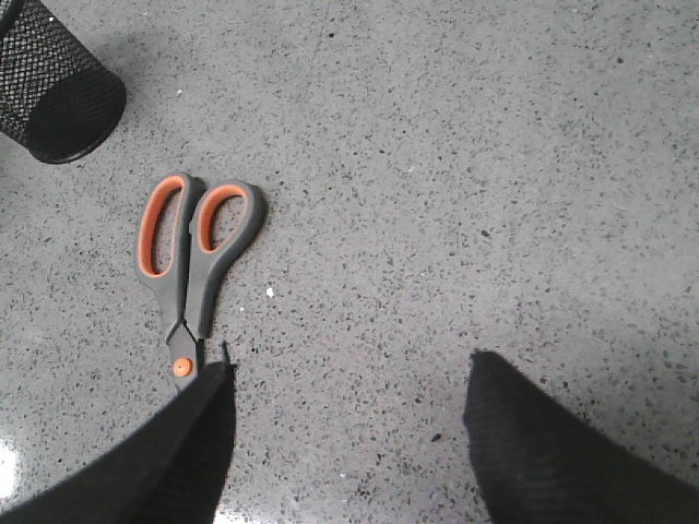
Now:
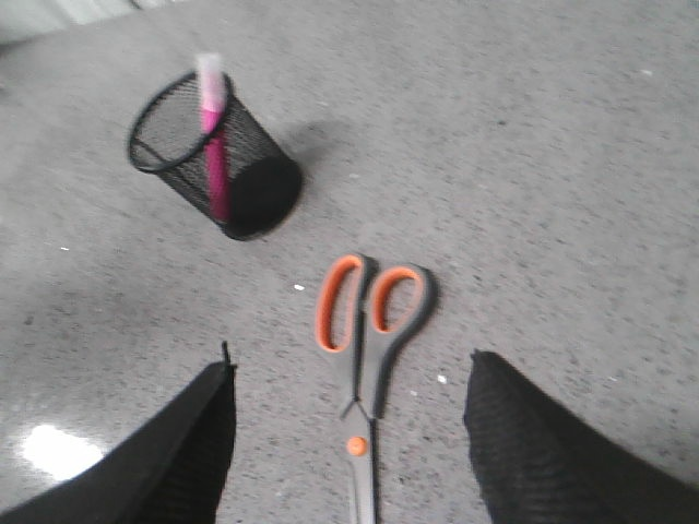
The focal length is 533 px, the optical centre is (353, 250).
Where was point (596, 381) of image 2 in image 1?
[410, 279]
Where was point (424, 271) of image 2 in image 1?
[252, 188]
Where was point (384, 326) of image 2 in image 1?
[211, 246]
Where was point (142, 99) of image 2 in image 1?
out of view
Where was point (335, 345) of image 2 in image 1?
[159, 270]
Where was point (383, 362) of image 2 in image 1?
[210, 283]
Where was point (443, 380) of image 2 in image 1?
[271, 293]
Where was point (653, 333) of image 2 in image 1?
[459, 231]
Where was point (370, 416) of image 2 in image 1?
[197, 336]
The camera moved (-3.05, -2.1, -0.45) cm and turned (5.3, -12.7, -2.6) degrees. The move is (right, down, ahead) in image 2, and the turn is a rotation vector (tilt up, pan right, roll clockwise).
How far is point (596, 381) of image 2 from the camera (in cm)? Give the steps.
Match in image 1: (410, 279)
Lens distortion: small
With the camera's turn undone = (410, 279) rotated by (-5.3, 12.7, 2.6) degrees = (533, 337)
Disparity in x = 533 - 596 = -63 px
Pixels from centre = 533 - 353 = 180 px
Depth = (focal length · move right - pixels from centre · move ahead) / disparity = (533 · (-3.05) - 180 · (-0.45)) / (-63) = (-1625.65 - (-81)) / (-63) = -1544.65 / (-63) = 24.5 cm
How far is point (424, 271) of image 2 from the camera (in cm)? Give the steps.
Match in image 1: (252, 188)
Lens distortion: small
With the camera's turn undone = (252, 188) rotated by (-5.3, 12.7, 2.6) degrees = (373, 237)
Disparity in x = 373 - 424 = -51 px
Pixels from centre = 373 - 353 = 20 px
Depth = (focal length · move right - pixels from centre · move ahead) / disparity = (533 · (-3.05) - 20 · (-0.45)) / (-51) = (-1625.65 - (-9)) / (-51) = -1616.65 / (-51) = 31.7 cm
